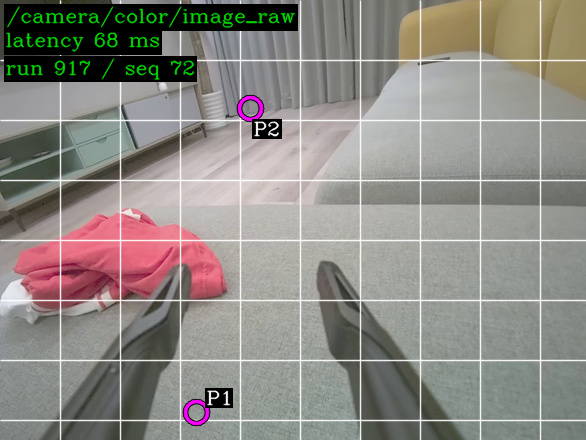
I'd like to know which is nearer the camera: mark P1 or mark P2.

mark P1

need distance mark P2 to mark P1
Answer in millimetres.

~4169 mm

